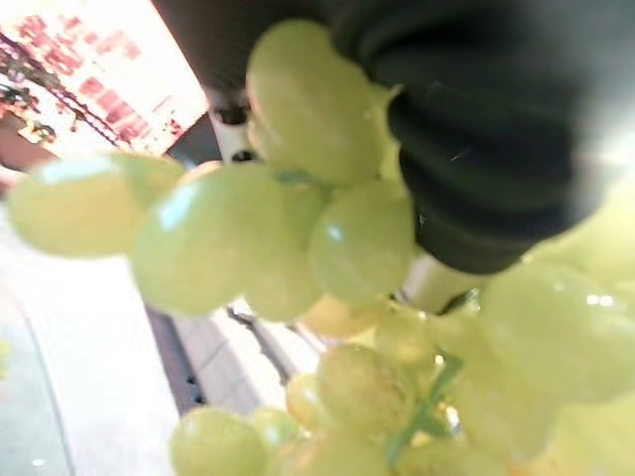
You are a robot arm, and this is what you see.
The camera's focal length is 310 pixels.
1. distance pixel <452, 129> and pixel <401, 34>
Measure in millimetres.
16
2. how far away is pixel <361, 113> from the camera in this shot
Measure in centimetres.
6.1
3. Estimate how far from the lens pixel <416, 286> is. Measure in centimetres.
7.0
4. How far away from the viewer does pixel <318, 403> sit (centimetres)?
9.2
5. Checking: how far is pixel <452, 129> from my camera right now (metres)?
0.047
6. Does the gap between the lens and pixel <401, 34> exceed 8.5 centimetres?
no
